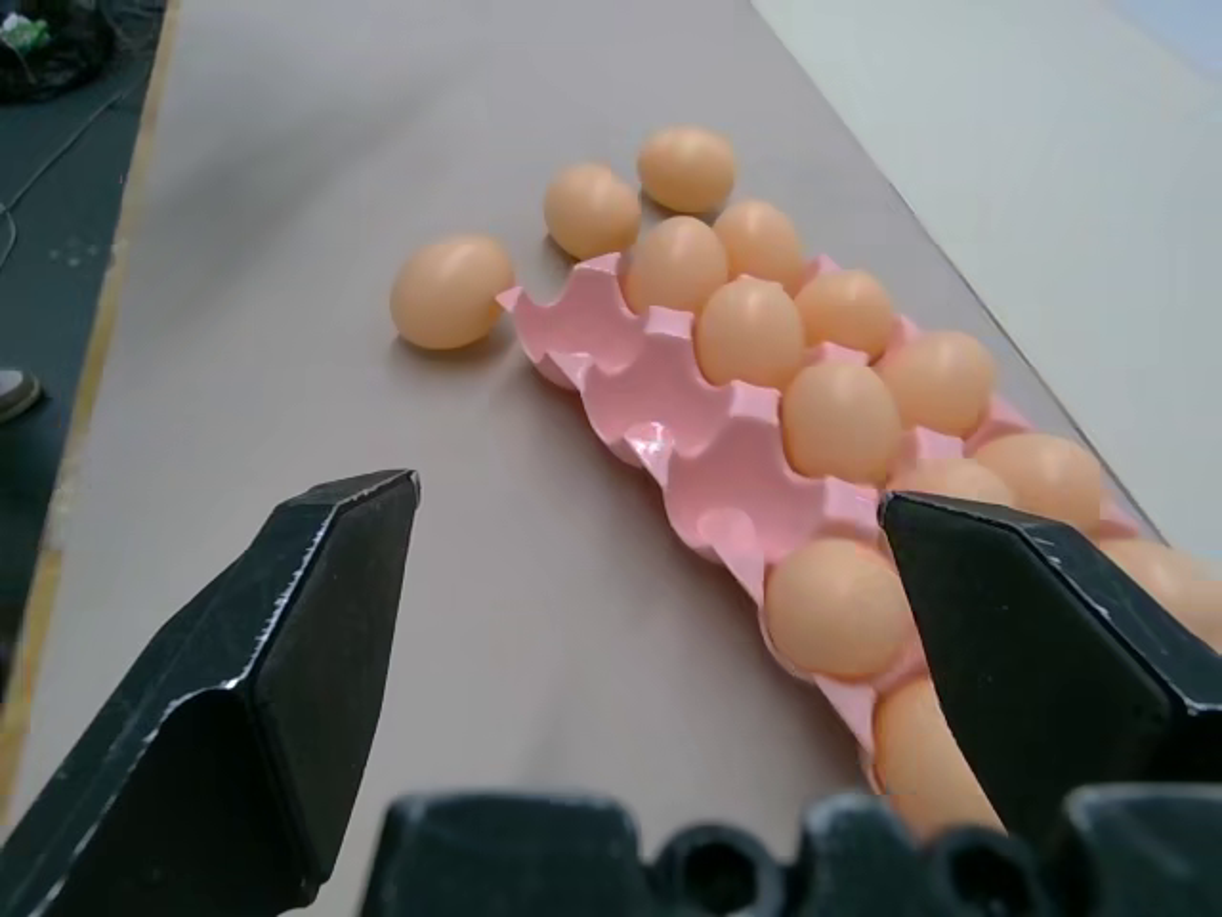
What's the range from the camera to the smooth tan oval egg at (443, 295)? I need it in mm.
271

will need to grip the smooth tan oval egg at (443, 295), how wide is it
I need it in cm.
4.0

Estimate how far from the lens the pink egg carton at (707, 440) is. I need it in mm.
247

